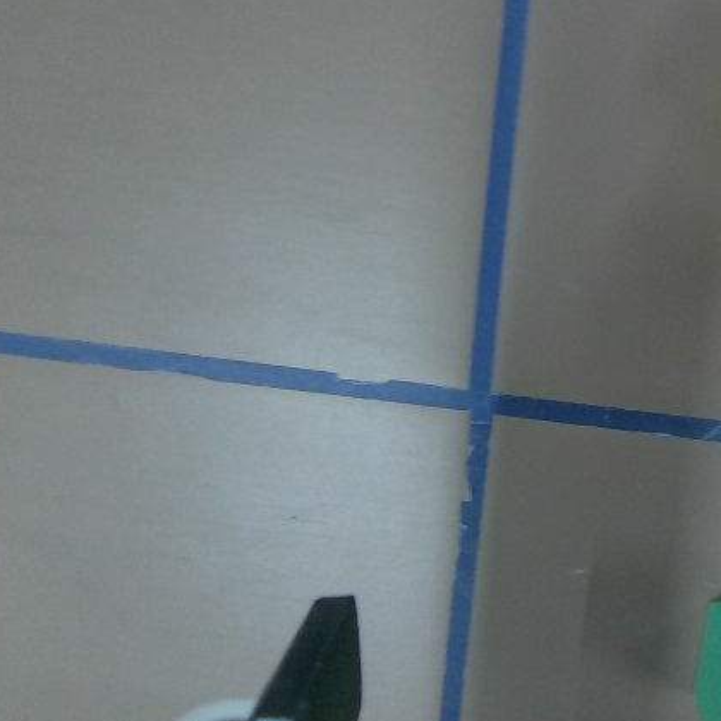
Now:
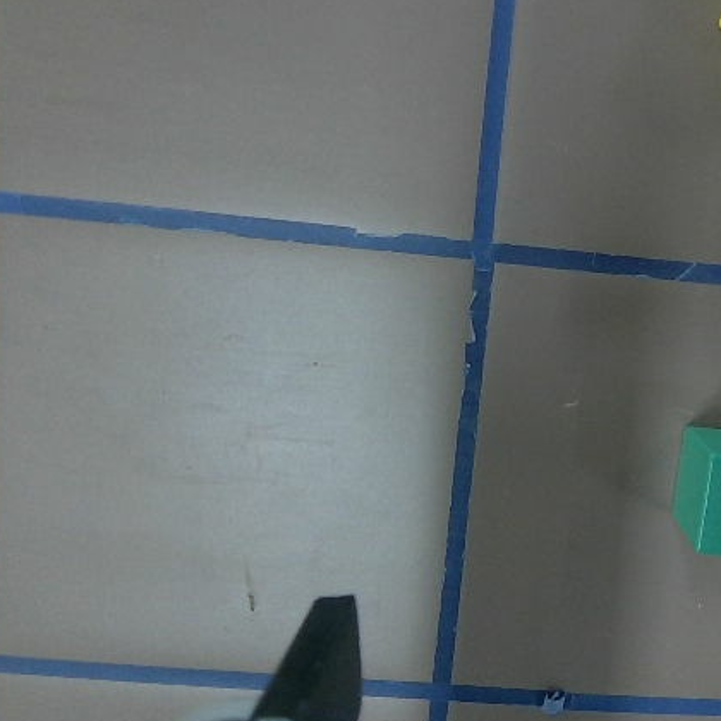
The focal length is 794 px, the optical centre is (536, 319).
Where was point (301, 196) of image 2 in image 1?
[280, 338]
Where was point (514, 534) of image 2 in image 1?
[511, 709]
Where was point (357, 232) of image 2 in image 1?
[339, 378]
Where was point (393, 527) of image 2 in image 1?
[379, 695]
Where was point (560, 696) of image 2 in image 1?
out of view
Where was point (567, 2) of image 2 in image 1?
[582, 127]
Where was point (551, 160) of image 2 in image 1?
[561, 303]
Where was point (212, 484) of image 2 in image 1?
[184, 640]
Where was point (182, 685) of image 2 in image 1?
out of view
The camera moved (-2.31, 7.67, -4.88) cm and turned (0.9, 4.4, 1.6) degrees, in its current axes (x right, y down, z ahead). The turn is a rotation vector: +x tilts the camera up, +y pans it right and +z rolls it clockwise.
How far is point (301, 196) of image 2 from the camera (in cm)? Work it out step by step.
In image 1: (280, 338)
Lens distortion: small
Without the rotation = (280, 338) rotated by (-0.9, -4.4, -1.6) degrees = (212, 359)
Parallax in y = 359 - 196 = 163 px
Pixels from centre = 359 - 319 = 40 px
Depth = (focal length · move down - pixels from centre · move ahead) / parallax = (794 · 7.67 - 40 · (-4.88)) / 163 = (6089.98 - (-195.2)) / 163 = 6285.18 / 163 = 38.6 cm
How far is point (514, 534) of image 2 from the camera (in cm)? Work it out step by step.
In image 1: (511, 709)
Lens distortion: small
Without the rotation = (511, 709) rotated by (-0.9, -4.4, -1.6) degrees = (461, 728)
Parallax in y = 728 - 534 = 194 px
Pixels from centre = 728 - 319 = 409 px
Depth = (focal length · move down - pixels from centre · move ahead) / parallax = (794 · 7.67 - 409 · (-4.88)) / 194 = (6089.98 - (-1995.92)) / 194 = 8085.9 / 194 = 41.7 cm
